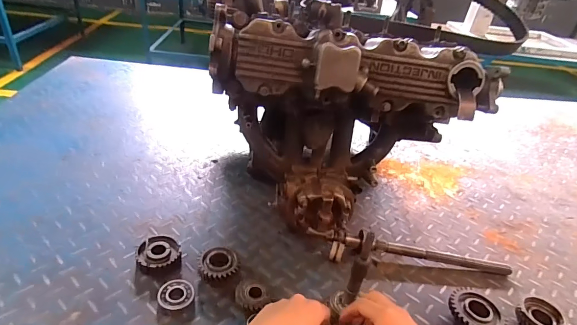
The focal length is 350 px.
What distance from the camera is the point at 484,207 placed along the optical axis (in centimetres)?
80.2

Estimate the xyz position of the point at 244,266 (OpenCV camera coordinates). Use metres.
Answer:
(-0.073, 0.172, 0.580)

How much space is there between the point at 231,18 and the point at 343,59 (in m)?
0.191

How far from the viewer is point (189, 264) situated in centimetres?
57.5

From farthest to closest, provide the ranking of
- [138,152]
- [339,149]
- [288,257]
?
[138,152] → [339,149] → [288,257]

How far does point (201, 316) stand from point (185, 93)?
0.811m

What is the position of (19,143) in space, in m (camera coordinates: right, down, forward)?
(-0.614, -0.043, 0.796)

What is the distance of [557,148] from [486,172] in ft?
1.086

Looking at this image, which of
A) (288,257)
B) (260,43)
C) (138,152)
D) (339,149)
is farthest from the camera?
(138,152)

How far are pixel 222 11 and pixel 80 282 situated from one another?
448 mm

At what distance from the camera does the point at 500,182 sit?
35.37 inches

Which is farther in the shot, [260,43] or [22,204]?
[22,204]

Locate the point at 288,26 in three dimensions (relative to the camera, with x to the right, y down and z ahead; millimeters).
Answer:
(-1, -190, 491)

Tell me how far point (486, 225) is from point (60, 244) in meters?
0.813

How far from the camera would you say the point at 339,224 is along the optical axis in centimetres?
60.9

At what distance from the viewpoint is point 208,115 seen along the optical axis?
1.029m

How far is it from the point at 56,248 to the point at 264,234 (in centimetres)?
34.2

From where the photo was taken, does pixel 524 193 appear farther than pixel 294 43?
Yes

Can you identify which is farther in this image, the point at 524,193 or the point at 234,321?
the point at 524,193

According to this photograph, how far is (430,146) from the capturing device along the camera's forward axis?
1.020 m

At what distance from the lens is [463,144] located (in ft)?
3.417

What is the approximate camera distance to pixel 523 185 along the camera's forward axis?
2.928ft

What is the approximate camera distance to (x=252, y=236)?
0.640 meters
